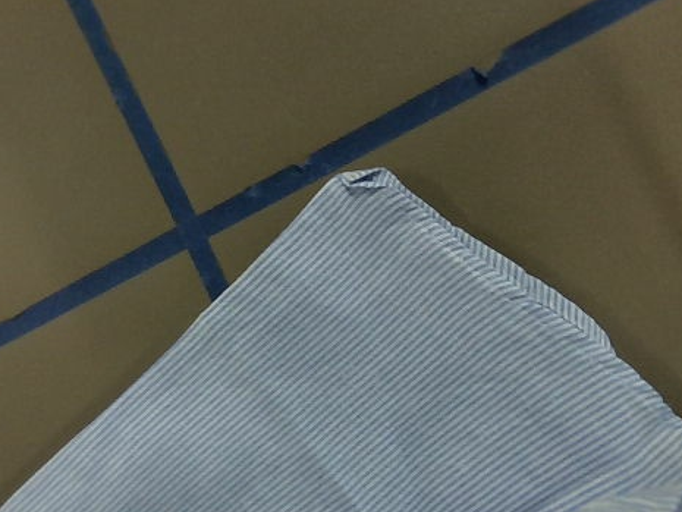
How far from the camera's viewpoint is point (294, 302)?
25.5cm

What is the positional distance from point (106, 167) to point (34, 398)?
108 mm

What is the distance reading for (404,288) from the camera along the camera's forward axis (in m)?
0.24

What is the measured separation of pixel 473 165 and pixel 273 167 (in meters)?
0.08

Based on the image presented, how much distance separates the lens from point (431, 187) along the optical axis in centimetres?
24.8

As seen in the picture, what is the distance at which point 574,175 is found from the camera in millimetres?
235

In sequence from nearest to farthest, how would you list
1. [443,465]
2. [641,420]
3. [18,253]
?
[641,420] → [443,465] → [18,253]

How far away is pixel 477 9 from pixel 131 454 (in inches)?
8.59

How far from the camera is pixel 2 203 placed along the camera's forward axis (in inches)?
11.71

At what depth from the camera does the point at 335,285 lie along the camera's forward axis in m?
0.25

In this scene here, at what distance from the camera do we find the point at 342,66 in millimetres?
255

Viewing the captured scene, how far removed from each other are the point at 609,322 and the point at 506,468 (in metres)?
0.06

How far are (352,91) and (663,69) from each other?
0.11m

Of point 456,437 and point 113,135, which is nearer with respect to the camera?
point 456,437

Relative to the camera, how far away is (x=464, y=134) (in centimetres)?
24.4

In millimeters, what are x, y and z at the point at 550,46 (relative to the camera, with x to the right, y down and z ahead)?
(72, -72, 235)

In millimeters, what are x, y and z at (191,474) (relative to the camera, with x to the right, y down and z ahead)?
(-60, 88, 271)

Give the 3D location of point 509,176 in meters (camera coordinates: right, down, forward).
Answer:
(0.060, -0.028, 0.241)

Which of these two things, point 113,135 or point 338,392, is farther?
point 113,135

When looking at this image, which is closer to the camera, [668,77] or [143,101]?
[668,77]

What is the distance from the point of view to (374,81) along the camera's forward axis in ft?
0.83

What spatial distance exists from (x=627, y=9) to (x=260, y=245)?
0.15 m

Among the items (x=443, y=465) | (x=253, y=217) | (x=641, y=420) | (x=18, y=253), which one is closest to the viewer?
(x=641, y=420)
